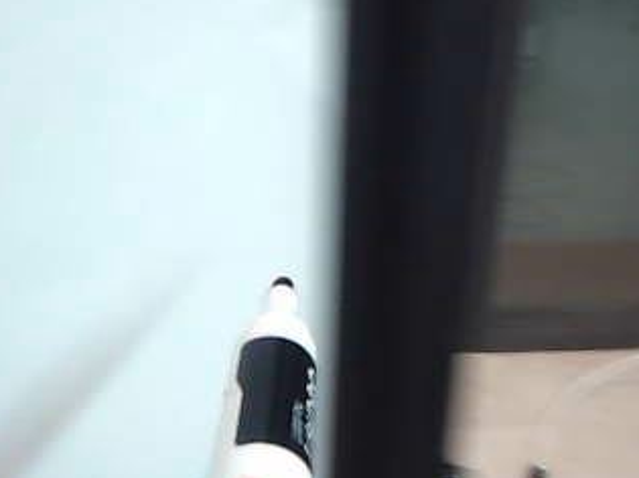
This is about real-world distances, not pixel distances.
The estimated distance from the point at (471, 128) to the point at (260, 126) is 5 cm.
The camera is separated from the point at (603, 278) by 229 cm.
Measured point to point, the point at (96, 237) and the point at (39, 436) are 6 cm apart.
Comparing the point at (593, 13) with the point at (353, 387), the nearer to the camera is the point at (353, 387).
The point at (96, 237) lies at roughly 22 cm from the camera.
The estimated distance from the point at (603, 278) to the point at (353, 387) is 216 cm.
